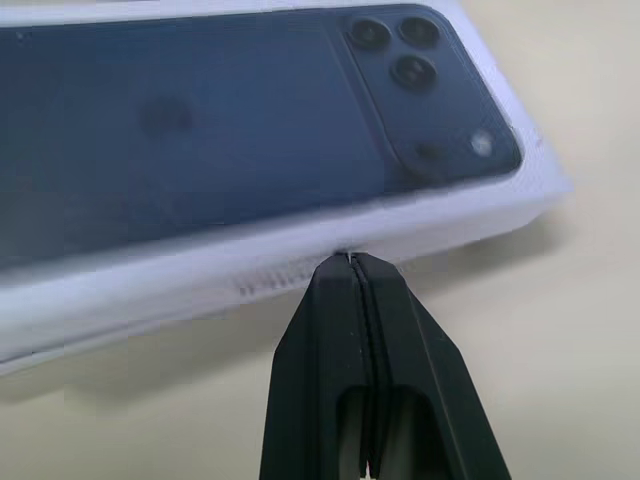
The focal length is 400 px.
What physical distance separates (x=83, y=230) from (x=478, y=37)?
133 millimetres

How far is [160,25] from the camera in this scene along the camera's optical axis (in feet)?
0.362

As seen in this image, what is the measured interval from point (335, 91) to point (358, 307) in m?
0.068

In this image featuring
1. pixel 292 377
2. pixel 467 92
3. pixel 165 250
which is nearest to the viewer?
pixel 292 377

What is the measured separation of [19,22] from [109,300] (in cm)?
8.3

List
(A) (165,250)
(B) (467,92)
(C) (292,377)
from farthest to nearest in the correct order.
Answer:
(B) (467,92) > (A) (165,250) > (C) (292,377)

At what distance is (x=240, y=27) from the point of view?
0.114 metres

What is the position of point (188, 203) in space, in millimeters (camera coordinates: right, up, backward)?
(-29, 9, -91)

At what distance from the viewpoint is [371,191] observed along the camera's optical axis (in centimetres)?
10.0

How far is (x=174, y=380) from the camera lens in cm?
10.9

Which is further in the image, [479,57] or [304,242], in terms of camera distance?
[479,57]

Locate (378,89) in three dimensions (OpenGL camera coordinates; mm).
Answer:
(19, 44, -115)

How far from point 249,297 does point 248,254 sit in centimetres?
1.9

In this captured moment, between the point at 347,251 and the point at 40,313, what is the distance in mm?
67

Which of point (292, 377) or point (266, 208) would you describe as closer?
point (292, 377)

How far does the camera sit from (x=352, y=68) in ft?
0.381

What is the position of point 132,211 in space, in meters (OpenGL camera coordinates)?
(-0.041, 0.007, -0.088)

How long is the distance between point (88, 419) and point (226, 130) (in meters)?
0.089

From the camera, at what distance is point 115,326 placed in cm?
9.1

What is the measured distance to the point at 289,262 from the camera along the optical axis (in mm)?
93

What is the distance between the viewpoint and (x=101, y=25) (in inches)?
4.21

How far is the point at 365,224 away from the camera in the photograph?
0.096m
